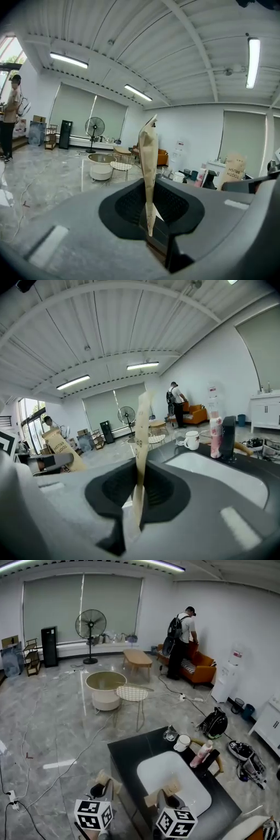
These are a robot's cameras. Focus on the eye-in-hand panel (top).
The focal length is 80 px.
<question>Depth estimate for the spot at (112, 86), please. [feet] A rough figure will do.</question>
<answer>Approx. 11ft.</answer>
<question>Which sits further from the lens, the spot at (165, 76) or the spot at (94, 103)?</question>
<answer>The spot at (94, 103).</answer>
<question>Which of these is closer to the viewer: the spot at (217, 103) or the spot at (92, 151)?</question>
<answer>The spot at (217, 103).</answer>
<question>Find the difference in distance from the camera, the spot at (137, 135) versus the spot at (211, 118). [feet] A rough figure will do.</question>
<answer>Approx. 9ft.</answer>
